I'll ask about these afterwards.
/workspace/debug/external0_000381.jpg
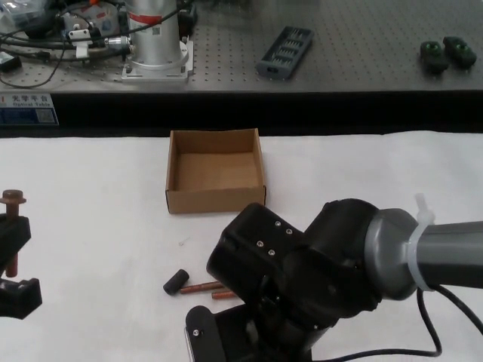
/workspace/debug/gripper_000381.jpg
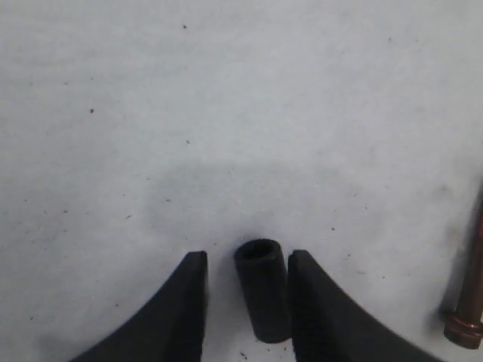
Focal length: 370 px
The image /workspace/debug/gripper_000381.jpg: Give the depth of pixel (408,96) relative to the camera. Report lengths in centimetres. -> 14.8 centimetres
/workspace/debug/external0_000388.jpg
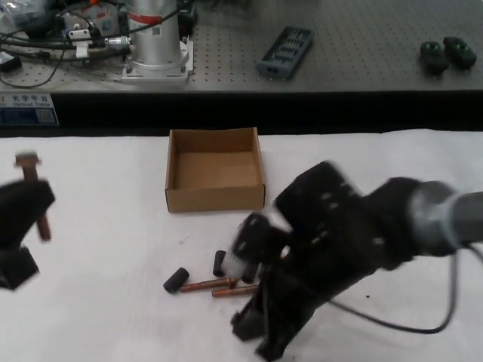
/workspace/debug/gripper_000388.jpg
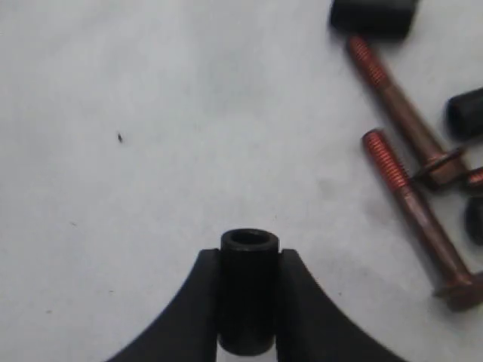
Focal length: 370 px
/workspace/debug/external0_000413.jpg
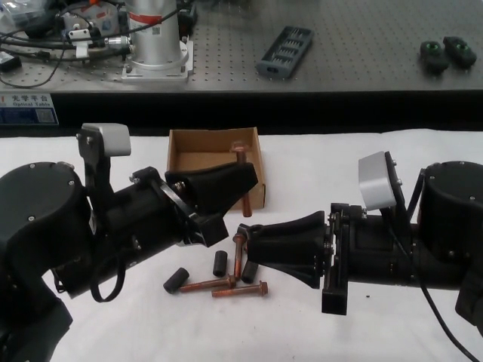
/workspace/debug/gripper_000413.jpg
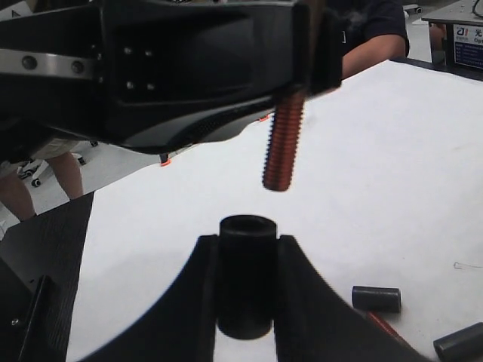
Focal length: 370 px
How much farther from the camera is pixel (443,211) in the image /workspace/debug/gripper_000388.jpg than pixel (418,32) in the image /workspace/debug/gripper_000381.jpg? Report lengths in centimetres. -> 4.1 centimetres
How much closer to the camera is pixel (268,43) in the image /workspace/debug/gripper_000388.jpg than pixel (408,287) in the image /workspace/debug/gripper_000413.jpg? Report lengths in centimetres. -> 7.5 centimetres
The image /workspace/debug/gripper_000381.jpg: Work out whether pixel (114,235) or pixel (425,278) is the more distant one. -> pixel (425,278)
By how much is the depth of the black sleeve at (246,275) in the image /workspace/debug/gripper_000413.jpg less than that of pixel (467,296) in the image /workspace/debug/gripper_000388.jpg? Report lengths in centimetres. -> 5.8 centimetres
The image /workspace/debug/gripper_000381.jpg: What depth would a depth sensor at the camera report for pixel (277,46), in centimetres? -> 13.2 centimetres
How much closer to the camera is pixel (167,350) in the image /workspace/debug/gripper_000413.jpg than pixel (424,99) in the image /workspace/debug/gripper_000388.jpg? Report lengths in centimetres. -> 13.4 centimetres
